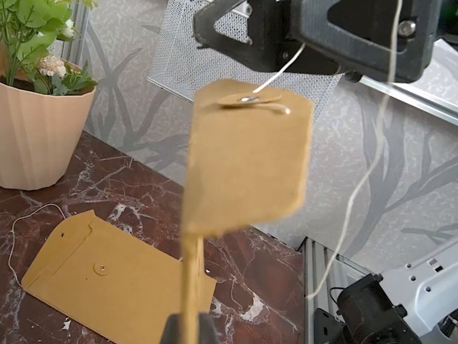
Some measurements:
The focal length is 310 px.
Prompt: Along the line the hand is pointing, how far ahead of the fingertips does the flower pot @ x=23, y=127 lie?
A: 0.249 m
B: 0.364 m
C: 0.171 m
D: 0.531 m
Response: B: 0.364 m

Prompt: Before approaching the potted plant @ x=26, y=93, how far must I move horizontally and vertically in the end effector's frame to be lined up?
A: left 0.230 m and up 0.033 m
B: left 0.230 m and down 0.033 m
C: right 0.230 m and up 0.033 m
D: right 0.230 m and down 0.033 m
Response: B: left 0.230 m and down 0.033 m

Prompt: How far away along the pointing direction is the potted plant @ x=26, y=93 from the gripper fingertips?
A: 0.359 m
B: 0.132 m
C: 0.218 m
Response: A: 0.359 m

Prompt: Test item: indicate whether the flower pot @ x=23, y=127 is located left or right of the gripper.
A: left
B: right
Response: A: left

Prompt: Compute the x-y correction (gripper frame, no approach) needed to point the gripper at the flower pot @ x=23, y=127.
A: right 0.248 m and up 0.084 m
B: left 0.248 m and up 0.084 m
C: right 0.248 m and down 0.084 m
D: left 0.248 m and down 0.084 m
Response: D: left 0.248 m and down 0.084 m

